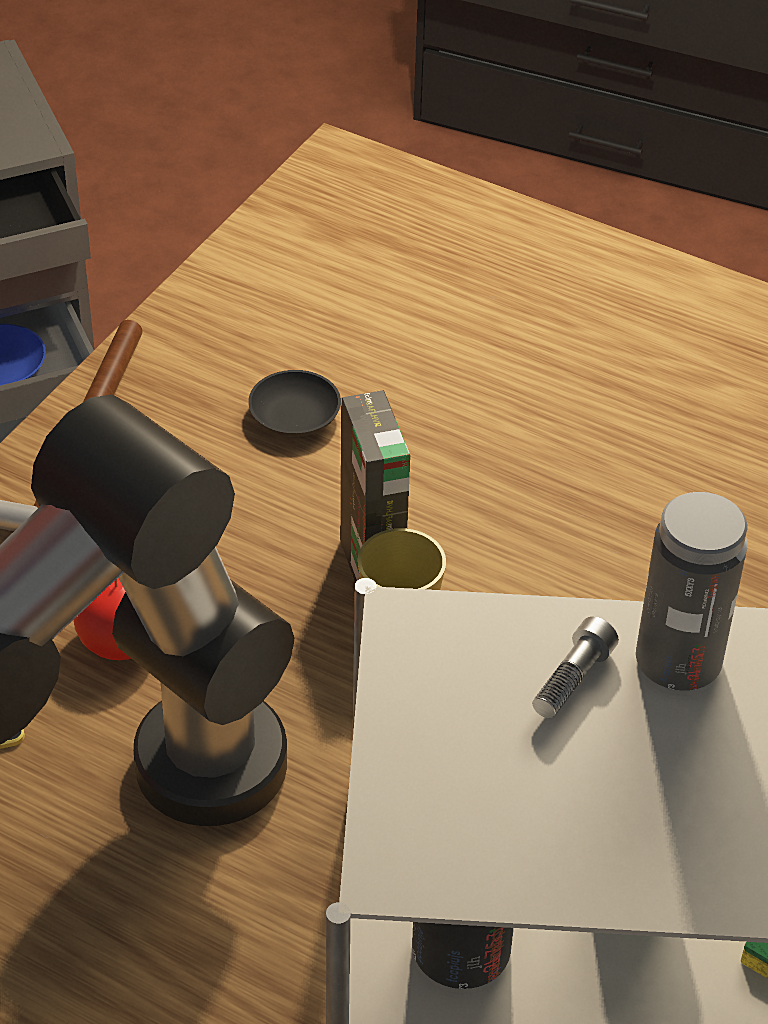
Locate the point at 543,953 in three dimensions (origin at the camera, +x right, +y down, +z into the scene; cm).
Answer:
(12.7, 35.2, 170.2)

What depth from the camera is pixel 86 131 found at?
3.71 m

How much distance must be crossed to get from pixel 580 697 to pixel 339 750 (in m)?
0.34

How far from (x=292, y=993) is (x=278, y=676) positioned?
0.820ft

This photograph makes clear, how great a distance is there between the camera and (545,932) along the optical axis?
5.627 feet

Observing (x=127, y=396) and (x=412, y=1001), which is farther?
(x=127, y=396)

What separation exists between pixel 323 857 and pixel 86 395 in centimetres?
58.8

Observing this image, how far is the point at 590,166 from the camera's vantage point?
3668mm

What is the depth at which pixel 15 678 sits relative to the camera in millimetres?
1550

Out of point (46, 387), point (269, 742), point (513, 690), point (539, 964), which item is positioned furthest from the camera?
point (46, 387)

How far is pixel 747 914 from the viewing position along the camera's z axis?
56.64 inches

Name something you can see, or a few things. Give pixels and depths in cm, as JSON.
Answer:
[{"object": "box", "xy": [371, 472], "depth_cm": 183.6}, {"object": "jar", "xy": [691, 590], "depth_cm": 148.7}]

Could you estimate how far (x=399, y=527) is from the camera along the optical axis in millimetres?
1897

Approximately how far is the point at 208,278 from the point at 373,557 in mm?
516

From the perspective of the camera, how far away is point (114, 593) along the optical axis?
1865 millimetres

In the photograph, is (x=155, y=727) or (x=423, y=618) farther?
(x=155, y=727)

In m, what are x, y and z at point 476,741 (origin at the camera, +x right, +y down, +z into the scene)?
(0.067, 0.165, 1.536)

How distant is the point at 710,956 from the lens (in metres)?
1.70
